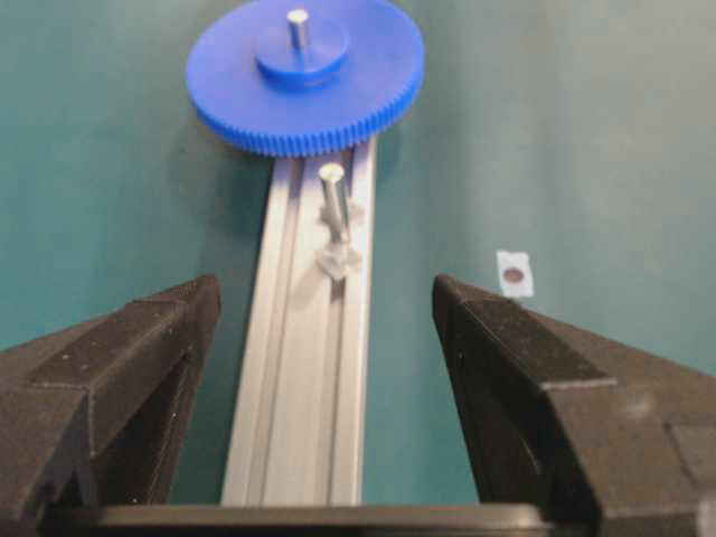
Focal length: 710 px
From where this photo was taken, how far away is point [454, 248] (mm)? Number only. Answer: 419
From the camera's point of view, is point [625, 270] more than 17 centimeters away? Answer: Yes.
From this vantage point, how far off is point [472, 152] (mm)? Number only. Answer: 466
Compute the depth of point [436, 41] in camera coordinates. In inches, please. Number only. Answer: 21.4
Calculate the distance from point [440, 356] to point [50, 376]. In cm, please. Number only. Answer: 29.4
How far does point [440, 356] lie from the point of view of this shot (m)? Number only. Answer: 0.377
